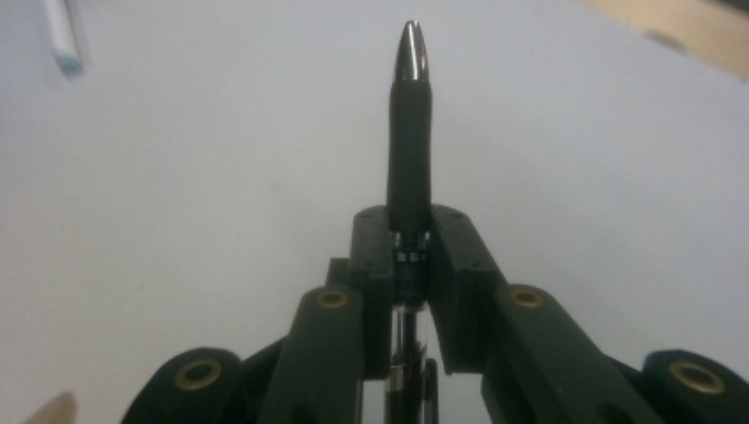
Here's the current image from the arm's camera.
The physical width of the slim black pen barrel at (408, 184) comes out to 1.0 cm.
The overall length of the slim black pen barrel at (408, 184) works out to 3.9 cm.
